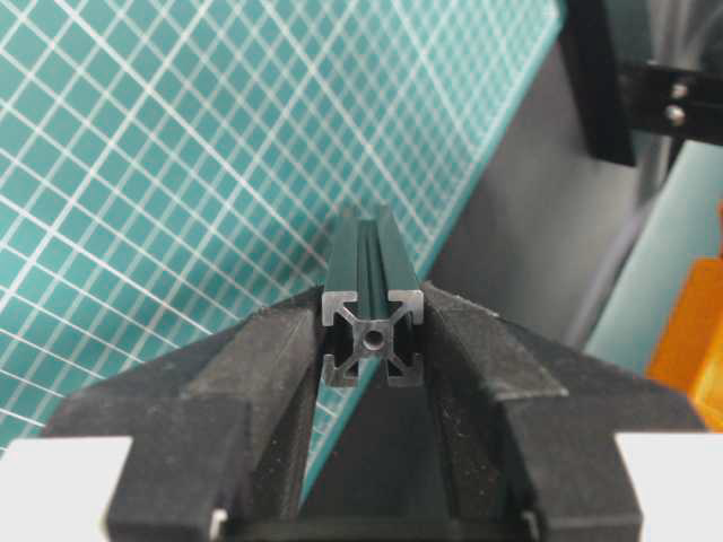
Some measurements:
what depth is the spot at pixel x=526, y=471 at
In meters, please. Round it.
0.08
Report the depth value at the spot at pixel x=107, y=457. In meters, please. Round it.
0.08
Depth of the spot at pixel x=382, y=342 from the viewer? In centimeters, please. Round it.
14
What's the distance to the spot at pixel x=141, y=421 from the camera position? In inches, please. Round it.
3
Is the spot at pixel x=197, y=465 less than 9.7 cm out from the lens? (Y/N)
Y.
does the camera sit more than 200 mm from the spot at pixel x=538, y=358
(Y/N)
N.
